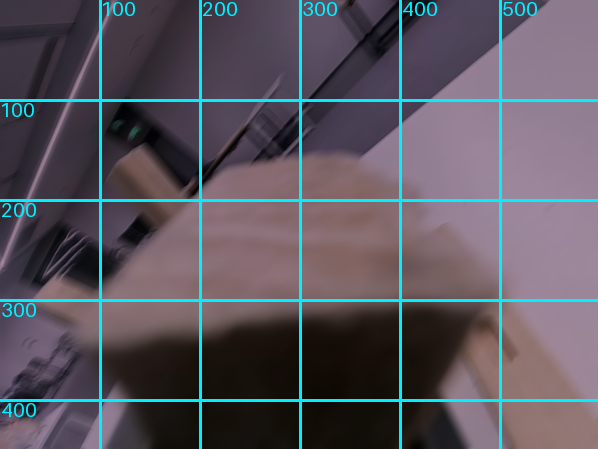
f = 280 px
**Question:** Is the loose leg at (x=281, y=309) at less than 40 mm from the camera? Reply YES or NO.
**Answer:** NO

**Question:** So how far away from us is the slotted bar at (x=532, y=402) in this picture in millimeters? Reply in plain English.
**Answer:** The camera's distance to the slotted bar at (x=532, y=402) comes out to 140 mm.

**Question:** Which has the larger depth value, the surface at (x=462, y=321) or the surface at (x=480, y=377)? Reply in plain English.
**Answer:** Of the surface at (x=462, y=321) and the surface at (x=480, y=377), the one sitting further away is the surface at (x=480, y=377).

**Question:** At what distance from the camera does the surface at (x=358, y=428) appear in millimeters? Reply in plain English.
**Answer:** The estimated depth of the surface at (x=358, y=428) from the camera is 56 mm.

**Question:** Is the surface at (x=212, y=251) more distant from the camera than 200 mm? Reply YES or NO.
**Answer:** NO

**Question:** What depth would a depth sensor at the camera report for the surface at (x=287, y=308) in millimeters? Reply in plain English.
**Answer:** The camera's distance to the surface at (x=287, y=308) comes out to 52 mm.

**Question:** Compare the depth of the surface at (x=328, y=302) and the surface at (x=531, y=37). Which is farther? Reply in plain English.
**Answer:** Measured from the camera, the farther of the surface at (x=328, y=302) and the surface at (x=531, y=37) is the surface at (x=531, y=37).

